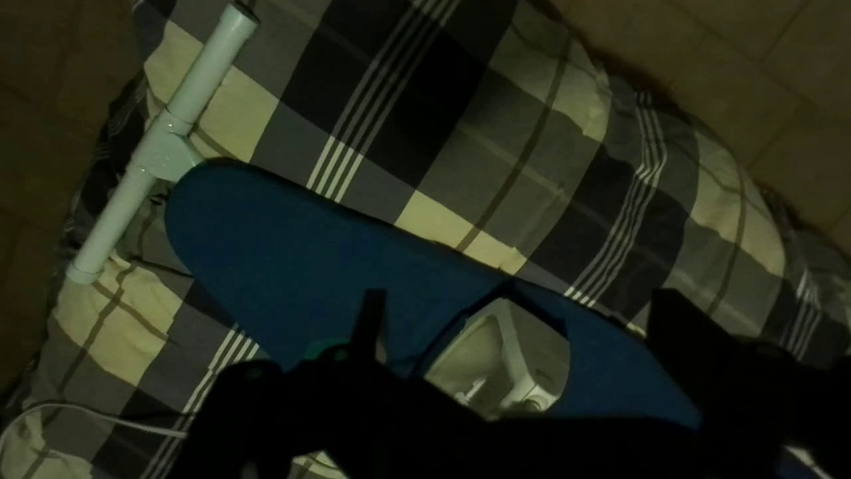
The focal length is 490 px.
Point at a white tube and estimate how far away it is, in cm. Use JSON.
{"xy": [237, 20], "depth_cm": 47.4}
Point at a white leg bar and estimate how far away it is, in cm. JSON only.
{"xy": [167, 155], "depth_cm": 50.4}
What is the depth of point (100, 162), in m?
0.59
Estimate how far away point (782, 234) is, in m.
0.63
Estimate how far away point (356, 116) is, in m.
0.48
